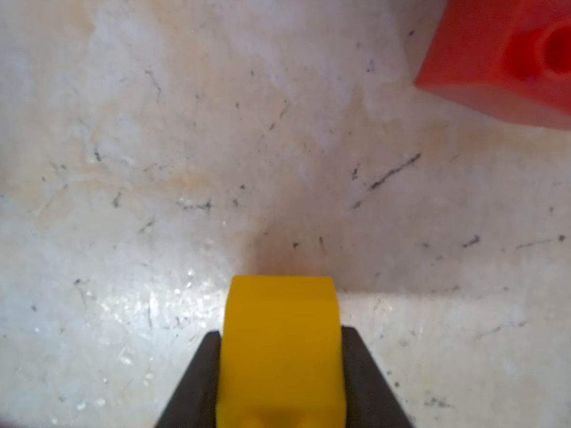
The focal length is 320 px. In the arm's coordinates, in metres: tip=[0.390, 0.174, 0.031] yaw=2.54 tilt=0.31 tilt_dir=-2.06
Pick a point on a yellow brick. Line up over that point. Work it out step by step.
Yellow brick: at (281, 354)
Going straight down, the gripper lands at: (278, 357)
Error right in the picture ≈ 0.001 m
Error up in the picture ≈ 0.011 m
Picture right, in the arm's axes = (cos(yaw), sin(yaw)) = (cos(2.54), sin(2.54)) = (-0.824, 0.566)
Picture up, in the arm's axes = (-sin(yaw), cos(yaw)) = (-0.566, -0.824)
Move = error right * picture right + error up * picture up = 0.001 * (-0.824, 0.566) + 0.011 * (-0.566, -0.824) = (-0.007, -0.008) m
Goal = tip + move = (0.390, 0.174) + (-0.007, -0.008) = (0.383, 0.166) m
Length of the move = sqrt((-0.007)^2 + (-0.008)^2) = 0.011 m
Lined up before the move (within 0.02 m)? 0.011 < 0.02, so yes
